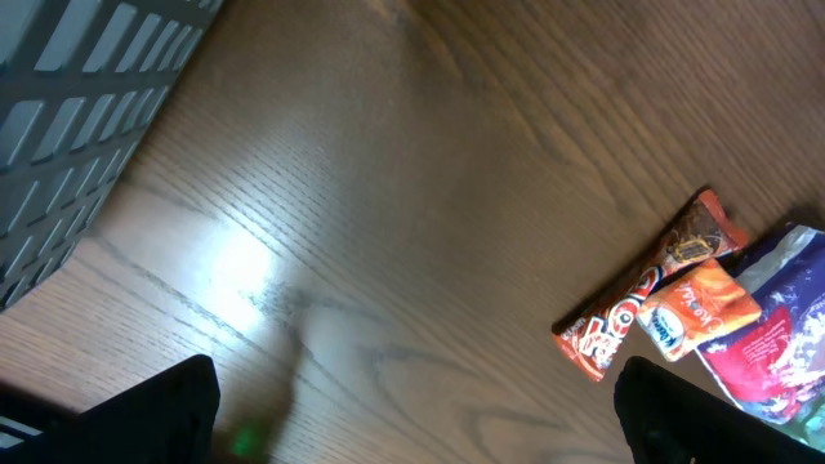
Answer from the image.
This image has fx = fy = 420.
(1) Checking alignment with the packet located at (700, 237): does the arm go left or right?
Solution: right
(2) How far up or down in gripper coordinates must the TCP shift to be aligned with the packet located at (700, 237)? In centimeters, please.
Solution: down: 7.4 centimetres
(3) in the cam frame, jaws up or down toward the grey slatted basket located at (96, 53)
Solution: up
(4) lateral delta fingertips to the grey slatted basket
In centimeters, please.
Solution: left: 10.4 centimetres
